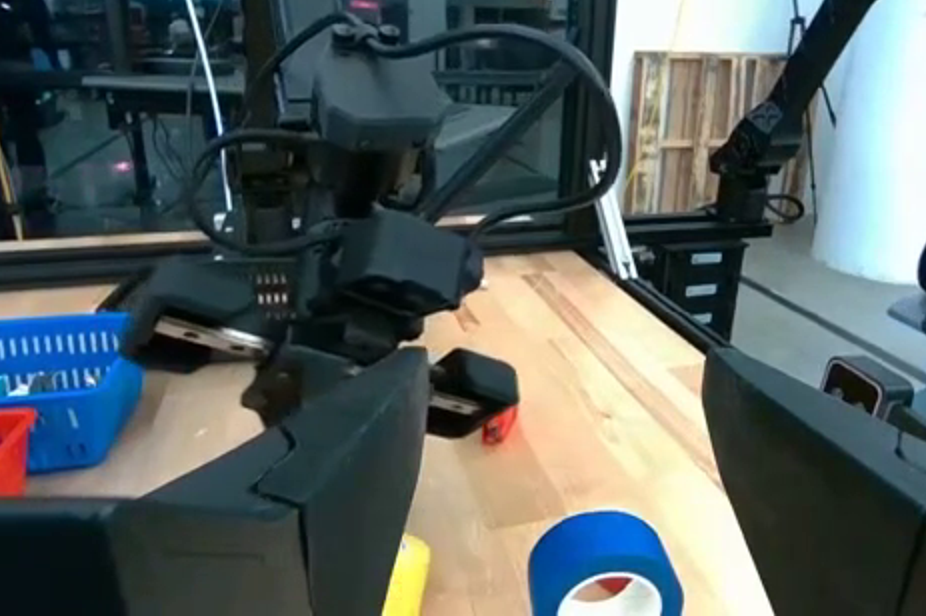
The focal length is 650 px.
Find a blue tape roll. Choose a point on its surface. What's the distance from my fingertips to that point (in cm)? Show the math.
Where the fingertips would meet: pixel (564, 375), depth ~ 11.0 cm
Blue tape roll: pixel (603, 545), depth ~ 26.4 cm
Forward = object depth - fingertip depth = 26.4 - 11.0 = 15.4 cm
Right of the fingertips ~ 3.0 cm
Down from the fingertips ~ 9.7 cm
Distance = sqrt(forward**2 + right**2 + down**2) = sqrt(15.4**2 + 3.0**2 + 9.7**2) = 18.4 cm
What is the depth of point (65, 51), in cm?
269.7
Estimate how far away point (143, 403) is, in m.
0.454
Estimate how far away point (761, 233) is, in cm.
88.6
